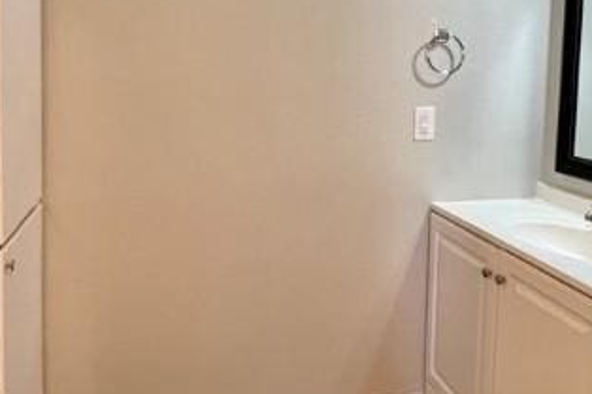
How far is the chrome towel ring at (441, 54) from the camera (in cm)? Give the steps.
Edge pixels: (416, 82), (460, 38)
True size ≈ 22.7 cm
Size in pixels = √((460 - 416)² + (82 - 38)²) = 62 px
Focal length ≈ 590 px
Distance = focal length · true size / size in pixels = 590 · 22.7 / 62 = 216.0 cm
